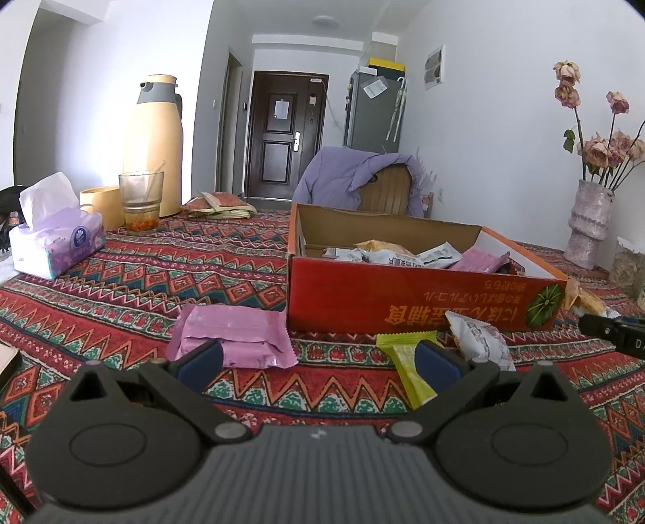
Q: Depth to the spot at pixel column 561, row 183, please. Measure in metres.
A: Around 0.82m.
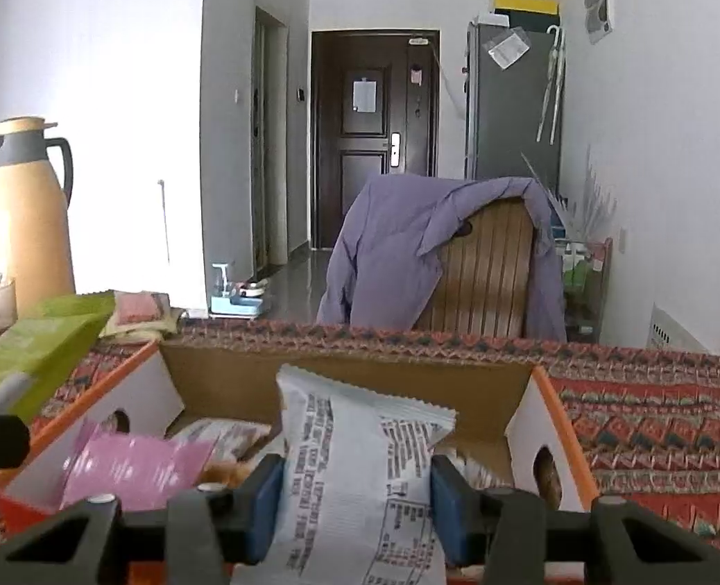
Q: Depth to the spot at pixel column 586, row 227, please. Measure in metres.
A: Around 2.25m.
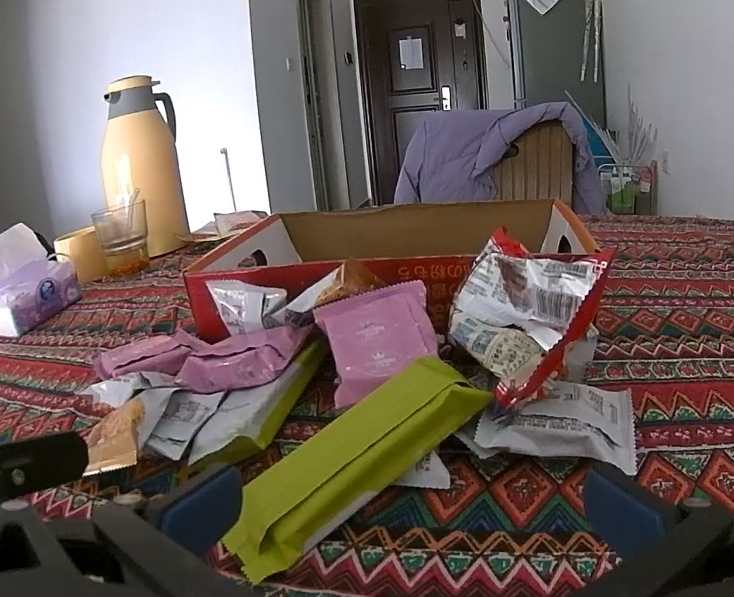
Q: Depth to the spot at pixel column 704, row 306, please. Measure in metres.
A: Around 0.41m.
